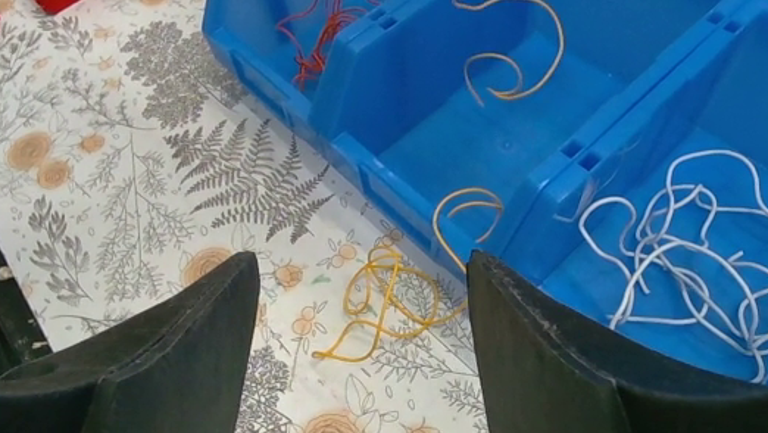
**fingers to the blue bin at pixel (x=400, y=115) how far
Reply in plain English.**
It measures 29.5cm.

